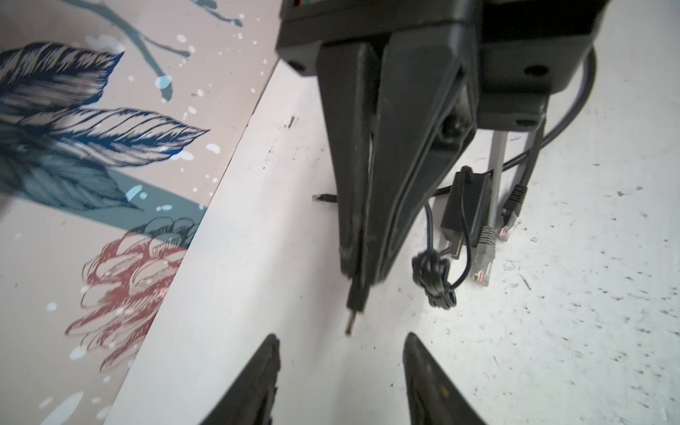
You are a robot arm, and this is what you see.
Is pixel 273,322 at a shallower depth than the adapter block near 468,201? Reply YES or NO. NO
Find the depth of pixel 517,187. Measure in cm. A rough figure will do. ~19 cm
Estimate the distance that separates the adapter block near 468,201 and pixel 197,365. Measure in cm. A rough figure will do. ~38 cm
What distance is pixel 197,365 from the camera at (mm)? ~323 mm
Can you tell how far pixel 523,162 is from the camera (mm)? ~208 mm
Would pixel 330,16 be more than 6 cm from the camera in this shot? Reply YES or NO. YES
